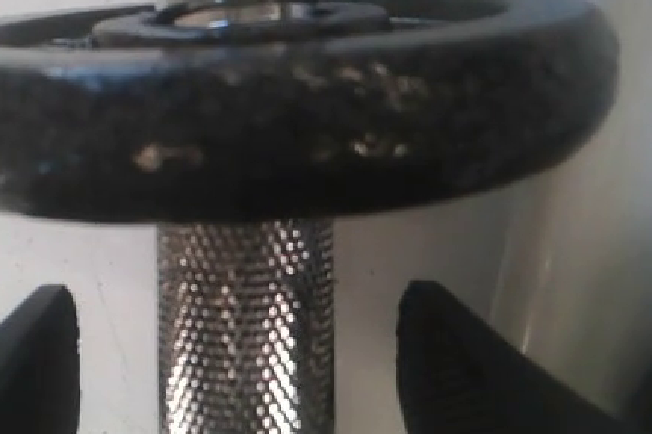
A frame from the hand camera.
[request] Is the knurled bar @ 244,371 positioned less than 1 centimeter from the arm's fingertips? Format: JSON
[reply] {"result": false}
